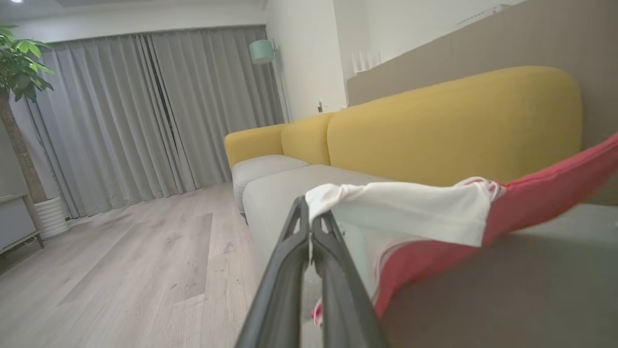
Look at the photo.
The direct distance between the surface at (143, 98) and the surface at (167, 196) works out to 1.3 meters.
The range from the camera to the surface at (205, 123) is 3.2 meters.
The surface at (348, 131) and the surface at (143, 98) differ in depth, and the closer of them is the surface at (348, 131).
The distance between the lens and the surface at (167, 196) is 3.1 meters.
Judging by eye, the surface at (414, 55) is 1.1 meters from the camera.
The depth of the surface at (486, 161) is 0.6 meters.
Measured from the camera, the surface at (122, 193) is 3.0 meters away.
